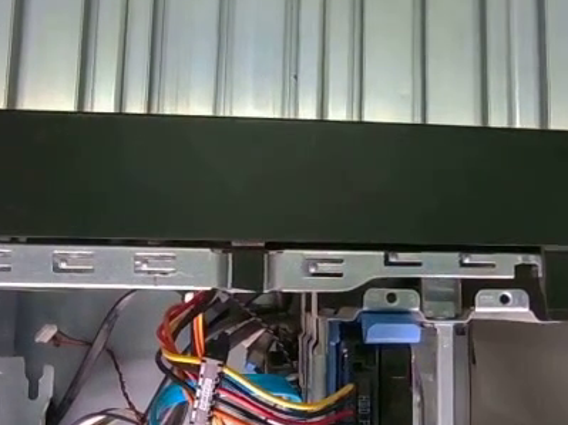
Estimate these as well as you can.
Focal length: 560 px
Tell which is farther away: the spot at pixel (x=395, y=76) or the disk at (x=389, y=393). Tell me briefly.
The spot at pixel (x=395, y=76) is further away.
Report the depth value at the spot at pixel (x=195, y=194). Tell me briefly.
I'd estimate 15.7 cm.
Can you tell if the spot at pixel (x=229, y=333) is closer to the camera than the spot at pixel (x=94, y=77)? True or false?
True.
